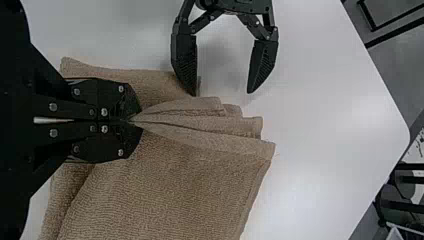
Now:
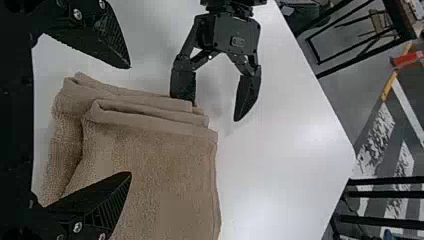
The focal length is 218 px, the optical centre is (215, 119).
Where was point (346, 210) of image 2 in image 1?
[397, 197]
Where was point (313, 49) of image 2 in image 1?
[366, 13]
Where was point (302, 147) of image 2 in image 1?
[334, 124]
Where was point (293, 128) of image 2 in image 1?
[323, 101]
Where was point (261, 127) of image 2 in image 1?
[282, 100]
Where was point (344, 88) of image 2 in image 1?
[404, 58]
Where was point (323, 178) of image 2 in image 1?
[359, 160]
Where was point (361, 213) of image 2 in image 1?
[416, 201]
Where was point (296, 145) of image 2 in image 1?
[326, 121]
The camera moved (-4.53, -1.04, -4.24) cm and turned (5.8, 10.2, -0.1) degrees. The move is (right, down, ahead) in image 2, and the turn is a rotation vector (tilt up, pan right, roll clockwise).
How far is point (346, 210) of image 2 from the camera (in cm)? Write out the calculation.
Match in image 1: (397, 197)
Lens distortion: small
Without the rotation = (397, 197) rotated by (-5.8, -10.2, 0.1) degrees = (344, 212)
Disparity in x = 344 - 346 = -2 px, too small to triangulate
Estimated depth ≈ 199.5 cm
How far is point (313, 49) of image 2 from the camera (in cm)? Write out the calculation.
Match in image 1: (366, 13)
Lens distortion: small
Without the rotation = (366, 13) rotated by (-5.8, -10.2, 0.1) degrees = (310, 48)
Disparity in x = 310 - 313 = -3 px, too small to triangulate
Estimated depth ≈ 260.3 cm
